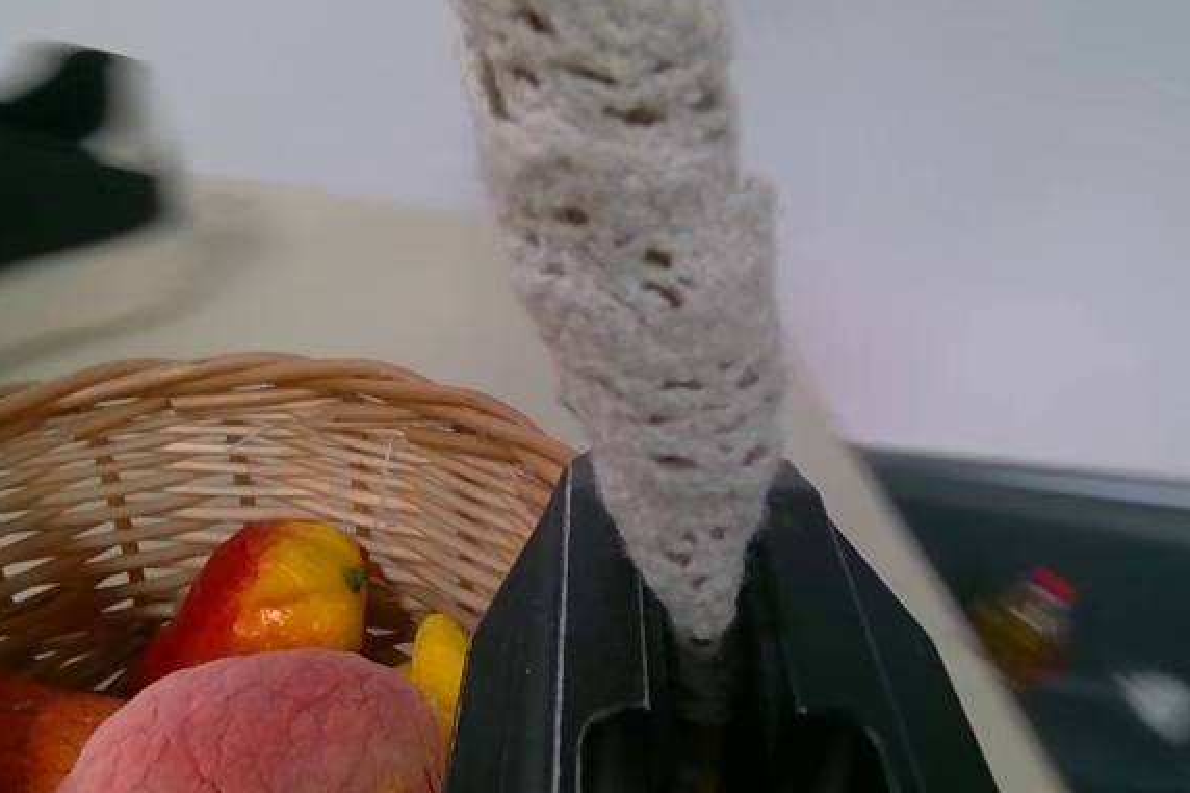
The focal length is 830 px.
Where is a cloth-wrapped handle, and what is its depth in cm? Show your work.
Position in the image: (643, 323)
Edges: (534, 320), (774, 259)
Size in pixels = sqrt((774 - 534)**2 + (320 - 259)**2) = 248 px
True size ~ 1.8 cm
Distance from the camera = focal length * true size / size in pixels = 830 * 1.8 / 248 = 6.0 cm
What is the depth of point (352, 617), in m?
0.200
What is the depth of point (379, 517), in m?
0.220
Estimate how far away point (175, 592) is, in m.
0.219
